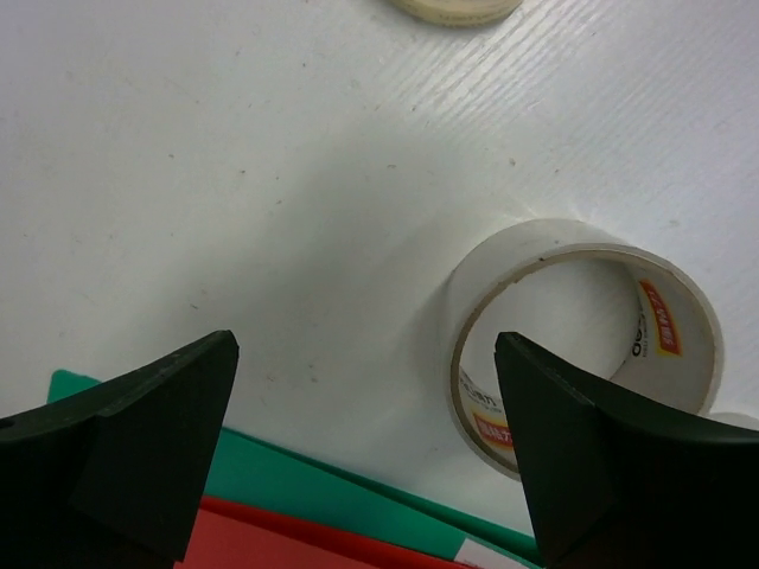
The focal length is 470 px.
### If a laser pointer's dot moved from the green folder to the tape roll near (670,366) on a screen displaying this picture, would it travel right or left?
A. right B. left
A

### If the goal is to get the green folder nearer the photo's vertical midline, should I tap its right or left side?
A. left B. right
A

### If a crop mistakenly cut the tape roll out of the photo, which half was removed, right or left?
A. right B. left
A

